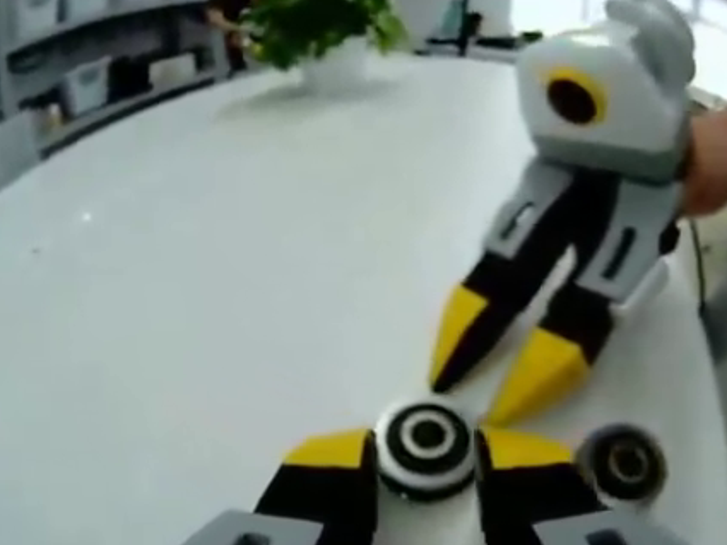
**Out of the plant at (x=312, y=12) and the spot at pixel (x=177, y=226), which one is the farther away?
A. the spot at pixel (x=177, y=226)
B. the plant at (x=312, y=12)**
B

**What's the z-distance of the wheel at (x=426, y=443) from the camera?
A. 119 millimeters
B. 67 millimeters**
A

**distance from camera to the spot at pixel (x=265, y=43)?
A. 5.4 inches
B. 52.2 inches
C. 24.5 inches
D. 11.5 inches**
C

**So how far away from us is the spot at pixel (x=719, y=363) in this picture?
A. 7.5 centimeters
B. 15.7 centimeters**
B

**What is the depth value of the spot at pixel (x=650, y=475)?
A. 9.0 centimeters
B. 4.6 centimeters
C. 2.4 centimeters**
A

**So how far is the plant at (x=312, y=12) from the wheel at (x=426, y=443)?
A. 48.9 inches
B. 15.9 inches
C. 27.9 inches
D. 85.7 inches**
C

